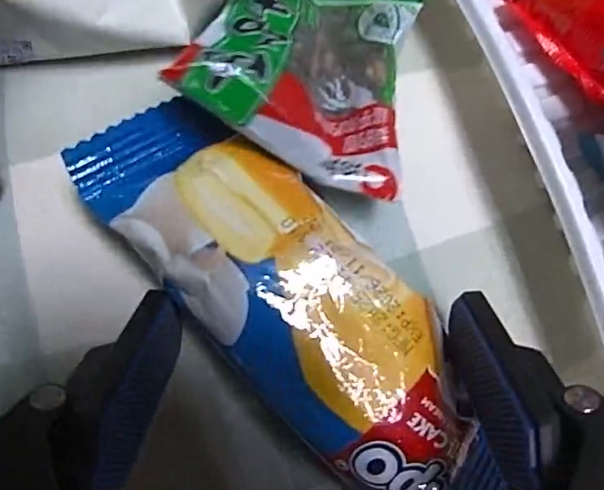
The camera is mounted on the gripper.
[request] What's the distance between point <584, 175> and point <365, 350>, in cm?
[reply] 10.1 cm
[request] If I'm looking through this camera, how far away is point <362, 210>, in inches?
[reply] 5.2 in
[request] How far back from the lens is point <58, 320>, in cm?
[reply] 11.4 cm
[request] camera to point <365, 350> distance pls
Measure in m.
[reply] 0.097 m
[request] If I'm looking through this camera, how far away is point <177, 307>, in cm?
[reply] 11.4 cm
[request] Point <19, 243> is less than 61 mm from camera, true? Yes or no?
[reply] No
